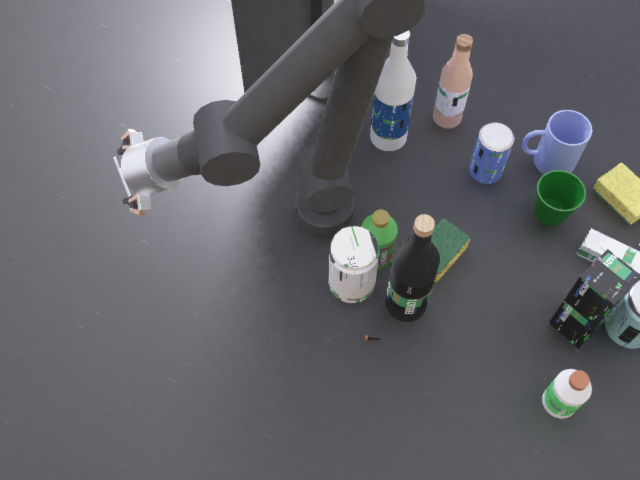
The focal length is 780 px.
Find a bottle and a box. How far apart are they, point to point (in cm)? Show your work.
Bottle: pixel (413, 272), depth ≈ 125.0 cm
Box: pixel (594, 298), depth ≈ 125.2 cm
Difference in the image plane ≈ 29.3 cm
Depth difference = 125.2 - 125.0 = 0.2 cm
Distance = √(difference in the image plane² + depth difference²) = √(29.3² + 0.2²) = 29.3 cm
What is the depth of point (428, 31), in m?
1.746
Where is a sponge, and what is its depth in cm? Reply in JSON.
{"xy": [620, 192], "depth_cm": 150.2}
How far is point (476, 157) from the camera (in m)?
1.506
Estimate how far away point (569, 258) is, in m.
1.480
